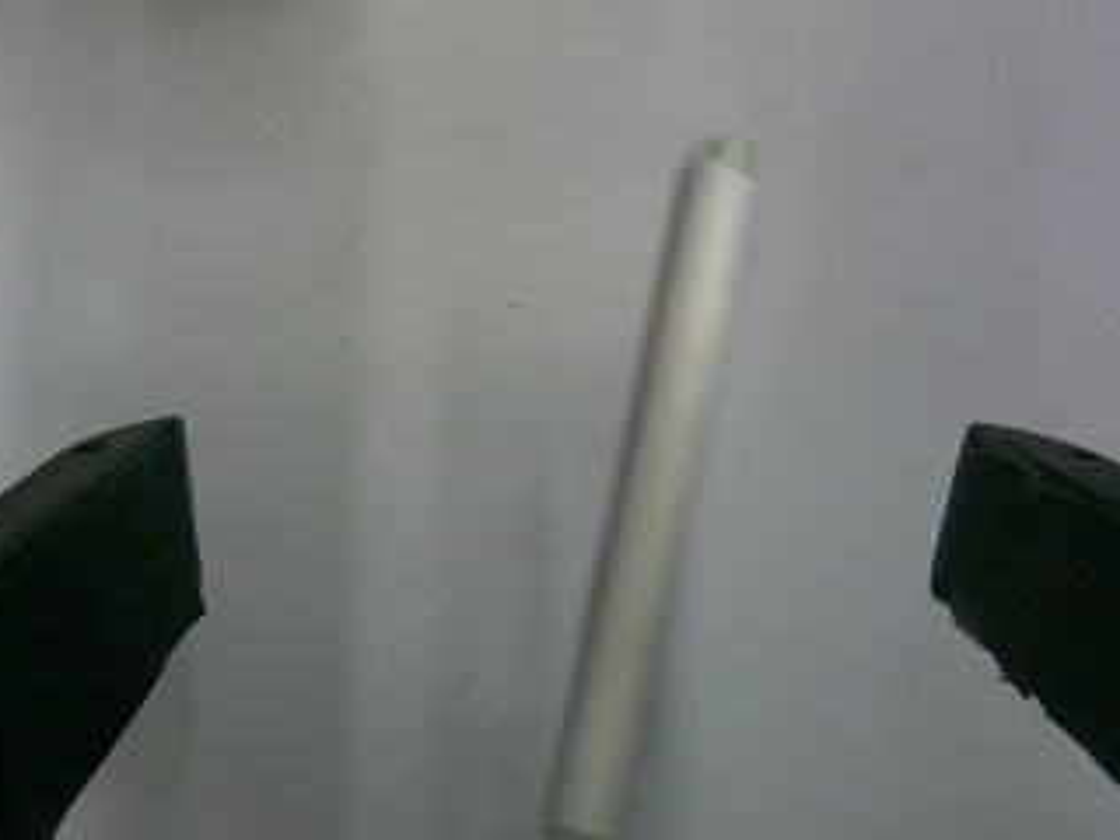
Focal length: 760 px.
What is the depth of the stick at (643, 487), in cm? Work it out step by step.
Actual span ~ 1.6 cm
Edges: (616, 482), (691, 498)
Apparent span = sqrt((691 - 616)**2 + (498 - 482)**2) = 77 px
Depth = focal length * actual span / apparent span = 760 * 1.6 / 77 = 15.8 cm
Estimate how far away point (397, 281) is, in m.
0.163
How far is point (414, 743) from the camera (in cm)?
16.2
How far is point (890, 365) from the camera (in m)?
0.162
